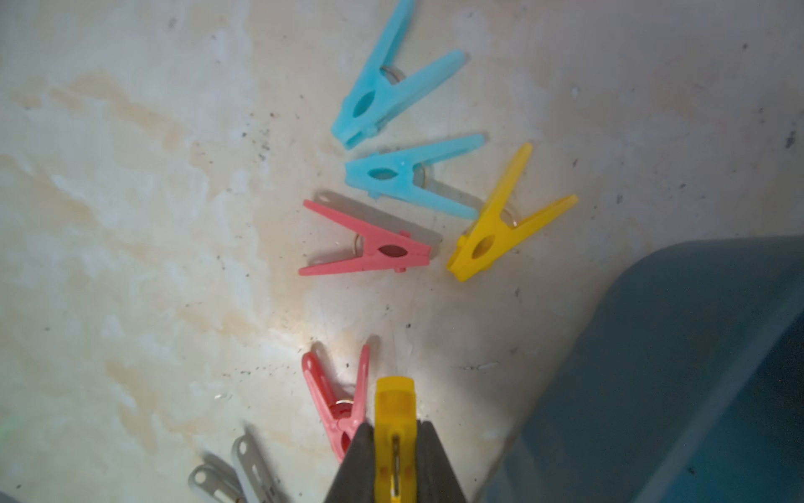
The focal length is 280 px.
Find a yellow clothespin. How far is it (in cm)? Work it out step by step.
Position in the image: (394, 403)
Endpoints: (374, 439), (416, 439)
Apparent size = 416 - 374 = 42 px
Real size ~ 1.1 cm
Distance from the camera = focal length * real size / apparent size = 280 * 1.1 / 42 = 7.3 cm
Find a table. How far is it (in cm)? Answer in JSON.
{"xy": [130, 217], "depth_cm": 12.8}
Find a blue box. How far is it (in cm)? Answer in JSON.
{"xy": [653, 357], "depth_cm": 9.1}
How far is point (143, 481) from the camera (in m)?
0.15
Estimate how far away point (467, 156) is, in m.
0.12
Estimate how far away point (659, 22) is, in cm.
11.3
